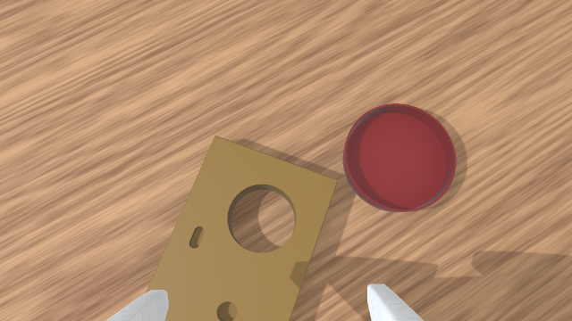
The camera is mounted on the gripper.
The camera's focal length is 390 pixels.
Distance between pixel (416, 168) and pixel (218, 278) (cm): 12.1
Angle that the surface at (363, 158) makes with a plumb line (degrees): 90
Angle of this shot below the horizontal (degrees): 76
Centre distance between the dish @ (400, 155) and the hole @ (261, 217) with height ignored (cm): 8.1
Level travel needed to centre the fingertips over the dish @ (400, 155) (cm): 9.6
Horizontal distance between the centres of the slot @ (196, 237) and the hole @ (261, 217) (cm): 3.3
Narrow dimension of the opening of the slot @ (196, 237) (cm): 0.5
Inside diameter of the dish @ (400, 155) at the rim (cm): 5.8
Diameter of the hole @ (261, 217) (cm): 3.4
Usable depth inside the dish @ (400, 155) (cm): 0.9
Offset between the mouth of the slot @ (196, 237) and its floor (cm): 0.4
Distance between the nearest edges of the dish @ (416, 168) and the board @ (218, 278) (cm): 0.7
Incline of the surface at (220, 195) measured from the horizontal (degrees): 0
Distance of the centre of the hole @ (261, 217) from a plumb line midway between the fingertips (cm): 3.3
